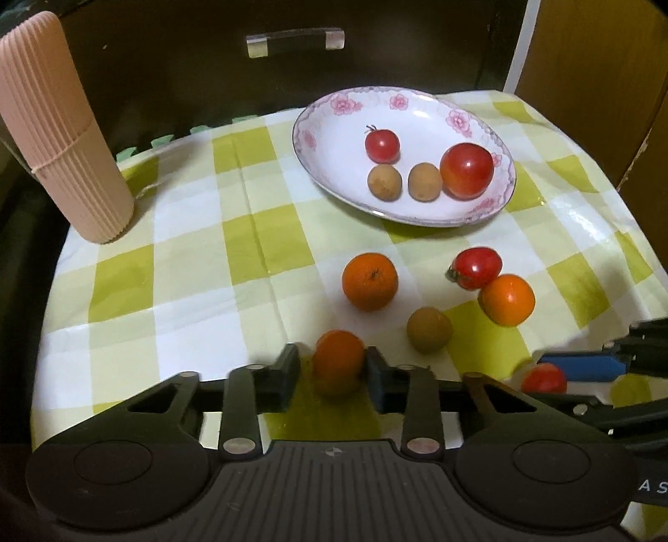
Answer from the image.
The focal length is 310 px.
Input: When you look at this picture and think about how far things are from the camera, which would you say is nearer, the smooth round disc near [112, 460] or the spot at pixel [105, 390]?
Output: the smooth round disc near [112, 460]
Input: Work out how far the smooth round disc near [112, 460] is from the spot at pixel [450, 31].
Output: roughly 41.4 cm
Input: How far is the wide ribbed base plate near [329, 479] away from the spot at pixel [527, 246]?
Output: roughly 24.0 cm
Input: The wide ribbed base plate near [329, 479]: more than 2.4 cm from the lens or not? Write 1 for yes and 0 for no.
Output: 1
